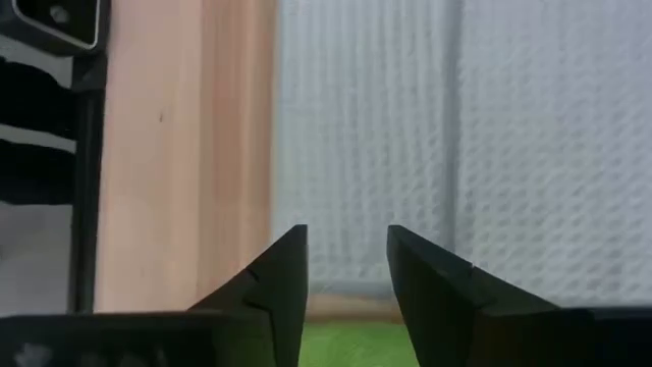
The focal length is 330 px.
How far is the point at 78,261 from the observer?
0.667 feet

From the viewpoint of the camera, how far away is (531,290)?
5.89 inches

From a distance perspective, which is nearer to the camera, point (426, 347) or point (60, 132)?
point (426, 347)

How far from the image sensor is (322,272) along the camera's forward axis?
0.170m

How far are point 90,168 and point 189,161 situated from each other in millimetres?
71

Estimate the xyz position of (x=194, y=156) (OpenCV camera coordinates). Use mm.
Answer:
(-75, -15, 190)

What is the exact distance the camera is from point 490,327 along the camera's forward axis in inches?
2.15

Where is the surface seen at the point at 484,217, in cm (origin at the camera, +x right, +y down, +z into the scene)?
(7.6, 1.7, 15.6)

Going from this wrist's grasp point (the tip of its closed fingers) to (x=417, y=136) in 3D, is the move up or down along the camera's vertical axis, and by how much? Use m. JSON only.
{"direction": "up", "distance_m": 0.041}

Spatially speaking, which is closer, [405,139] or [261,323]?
[261,323]

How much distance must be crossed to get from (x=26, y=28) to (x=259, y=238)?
0.524 ft

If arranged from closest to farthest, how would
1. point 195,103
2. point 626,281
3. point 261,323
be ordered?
point 261,323 < point 626,281 < point 195,103

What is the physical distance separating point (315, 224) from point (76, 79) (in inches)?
7.05

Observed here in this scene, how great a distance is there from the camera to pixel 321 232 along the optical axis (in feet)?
0.564

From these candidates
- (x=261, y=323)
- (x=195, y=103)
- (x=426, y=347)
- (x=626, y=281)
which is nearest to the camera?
(x=261, y=323)

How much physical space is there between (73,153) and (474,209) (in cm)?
23.9

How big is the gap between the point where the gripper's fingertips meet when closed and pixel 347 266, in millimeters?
63

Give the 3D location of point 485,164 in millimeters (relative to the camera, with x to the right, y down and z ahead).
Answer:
(77, -8, 157)

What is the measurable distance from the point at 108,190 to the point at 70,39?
0.286 ft

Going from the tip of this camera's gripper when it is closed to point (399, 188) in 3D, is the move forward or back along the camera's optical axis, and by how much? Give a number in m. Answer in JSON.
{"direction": "forward", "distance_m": 0.056}

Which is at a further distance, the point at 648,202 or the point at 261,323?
the point at 648,202

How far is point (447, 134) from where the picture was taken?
16.2 cm

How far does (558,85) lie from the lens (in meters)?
0.152

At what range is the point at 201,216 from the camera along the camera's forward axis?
18.7 cm

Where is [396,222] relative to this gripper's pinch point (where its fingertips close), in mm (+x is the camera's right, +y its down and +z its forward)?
(25, 1, 55)

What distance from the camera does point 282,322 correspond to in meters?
0.066

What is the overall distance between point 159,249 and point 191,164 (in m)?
0.053
